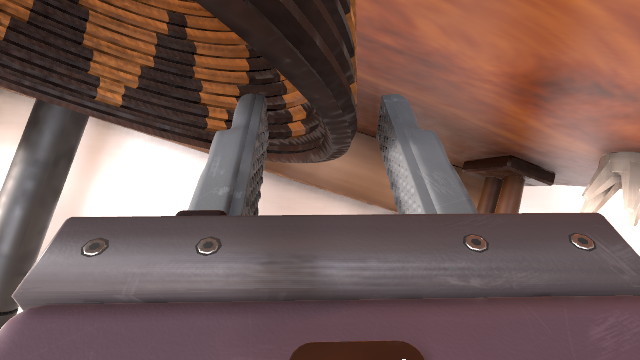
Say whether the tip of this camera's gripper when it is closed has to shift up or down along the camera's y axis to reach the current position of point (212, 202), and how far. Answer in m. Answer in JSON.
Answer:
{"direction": "down", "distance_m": 0.033}

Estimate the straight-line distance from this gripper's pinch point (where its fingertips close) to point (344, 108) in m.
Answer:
0.06

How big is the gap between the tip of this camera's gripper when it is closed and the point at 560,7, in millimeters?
143

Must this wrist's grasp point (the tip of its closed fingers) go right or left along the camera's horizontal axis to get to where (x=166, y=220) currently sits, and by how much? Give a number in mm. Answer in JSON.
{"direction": "left", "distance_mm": 32}

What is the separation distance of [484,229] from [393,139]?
6.3 centimetres

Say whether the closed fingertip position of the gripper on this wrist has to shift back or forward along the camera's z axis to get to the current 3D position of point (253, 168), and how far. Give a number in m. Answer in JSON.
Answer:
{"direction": "back", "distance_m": 0.044}

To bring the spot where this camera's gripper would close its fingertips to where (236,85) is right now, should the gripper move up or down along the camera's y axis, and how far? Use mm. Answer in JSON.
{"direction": "up", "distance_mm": 35}

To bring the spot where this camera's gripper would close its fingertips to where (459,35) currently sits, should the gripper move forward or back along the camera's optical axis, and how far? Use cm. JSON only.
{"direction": "forward", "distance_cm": 8.8}

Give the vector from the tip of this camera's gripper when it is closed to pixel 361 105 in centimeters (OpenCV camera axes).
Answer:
(4.6, -5.8, 27.9)

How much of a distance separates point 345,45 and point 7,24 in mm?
264

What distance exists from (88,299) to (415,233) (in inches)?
2.31

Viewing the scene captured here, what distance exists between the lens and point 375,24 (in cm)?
26.6

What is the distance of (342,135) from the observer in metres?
0.12

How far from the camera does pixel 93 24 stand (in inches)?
10.44

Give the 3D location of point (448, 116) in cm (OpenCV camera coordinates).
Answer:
(13.2, -6.5, 39.6)

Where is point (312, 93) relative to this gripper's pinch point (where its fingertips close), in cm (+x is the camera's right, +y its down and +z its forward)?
(-0.3, 0.7, -7.3)

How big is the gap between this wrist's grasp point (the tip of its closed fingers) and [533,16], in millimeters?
141

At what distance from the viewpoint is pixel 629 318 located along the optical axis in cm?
6.0

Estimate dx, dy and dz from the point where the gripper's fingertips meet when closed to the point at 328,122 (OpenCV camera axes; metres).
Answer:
(0.001, 0.011, -0.054)

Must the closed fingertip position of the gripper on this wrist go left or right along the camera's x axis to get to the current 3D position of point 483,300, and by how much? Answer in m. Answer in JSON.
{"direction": "right", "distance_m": 0.026}
